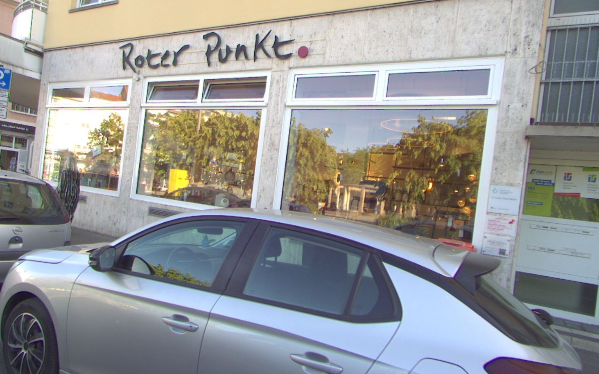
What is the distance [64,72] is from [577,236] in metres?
11.1

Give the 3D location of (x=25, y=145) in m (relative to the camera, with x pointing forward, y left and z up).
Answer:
(24.88, 17.83, 2.62)

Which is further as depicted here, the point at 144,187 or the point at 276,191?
the point at 144,187

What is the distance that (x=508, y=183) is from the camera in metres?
5.54

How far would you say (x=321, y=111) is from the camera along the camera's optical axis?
6977 millimetres

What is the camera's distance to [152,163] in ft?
29.6

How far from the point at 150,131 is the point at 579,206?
8189 mm

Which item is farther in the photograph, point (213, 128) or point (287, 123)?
point (213, 128)

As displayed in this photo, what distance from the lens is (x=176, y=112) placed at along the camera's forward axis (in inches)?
329

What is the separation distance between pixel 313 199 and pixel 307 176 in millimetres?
7460

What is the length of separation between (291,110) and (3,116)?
592cm

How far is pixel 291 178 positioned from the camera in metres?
7.40

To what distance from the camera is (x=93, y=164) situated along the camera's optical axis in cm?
985

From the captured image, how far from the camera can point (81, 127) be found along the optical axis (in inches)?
442

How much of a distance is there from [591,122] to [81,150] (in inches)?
456

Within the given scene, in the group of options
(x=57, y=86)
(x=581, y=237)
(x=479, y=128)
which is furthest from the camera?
(x=479, y=128)

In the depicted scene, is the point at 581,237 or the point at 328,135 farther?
the point at 328,135

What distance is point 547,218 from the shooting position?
6.07 m

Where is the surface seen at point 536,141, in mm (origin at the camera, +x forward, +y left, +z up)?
(5603, -3076, 573)

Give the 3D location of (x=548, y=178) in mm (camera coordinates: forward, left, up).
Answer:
(6122, -3538, 112)

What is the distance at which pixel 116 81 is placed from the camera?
911 cm

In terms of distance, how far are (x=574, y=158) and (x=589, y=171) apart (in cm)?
24

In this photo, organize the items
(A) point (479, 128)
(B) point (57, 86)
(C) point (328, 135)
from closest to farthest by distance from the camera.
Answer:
(B) point (57, 86) < (A) point (479, 128) < (C) point (328, 135)
